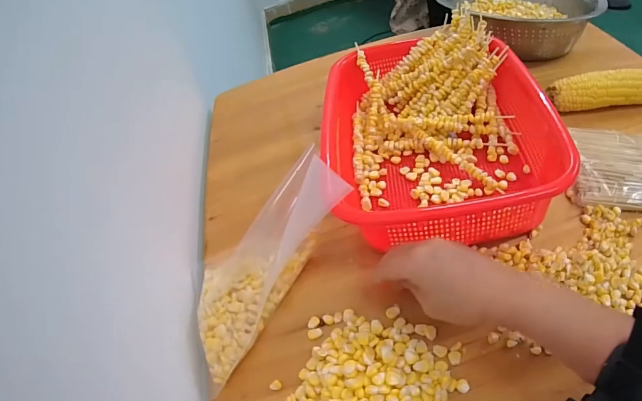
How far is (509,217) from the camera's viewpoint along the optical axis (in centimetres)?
36.7

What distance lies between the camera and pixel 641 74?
0.436 metres

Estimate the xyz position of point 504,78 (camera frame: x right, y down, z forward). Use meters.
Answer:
(0.228, -0.163, 0.474)

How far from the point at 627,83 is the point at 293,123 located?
507mm

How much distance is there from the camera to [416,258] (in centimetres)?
29.9

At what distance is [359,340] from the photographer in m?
0.335

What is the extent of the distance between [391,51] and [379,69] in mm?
31

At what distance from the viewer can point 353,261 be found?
1.428 ft

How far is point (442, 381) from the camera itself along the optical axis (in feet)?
0.960

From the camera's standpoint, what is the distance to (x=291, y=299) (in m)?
0.406

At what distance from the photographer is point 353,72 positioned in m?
0.554

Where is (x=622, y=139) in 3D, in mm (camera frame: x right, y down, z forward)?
(359, -86, 398)

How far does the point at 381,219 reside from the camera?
1.144 ft

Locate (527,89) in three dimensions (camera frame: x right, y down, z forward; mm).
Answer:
(229, -133, 414)
